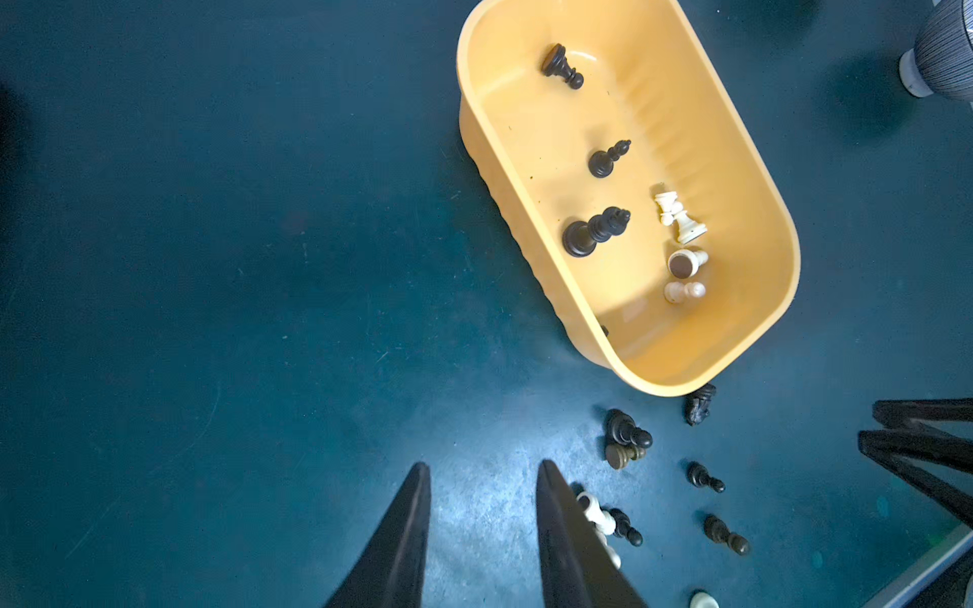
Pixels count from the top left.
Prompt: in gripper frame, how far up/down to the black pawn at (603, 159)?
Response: 2.3 in up

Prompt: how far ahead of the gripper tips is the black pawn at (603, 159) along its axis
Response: around 8.1 in

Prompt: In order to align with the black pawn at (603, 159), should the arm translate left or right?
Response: right

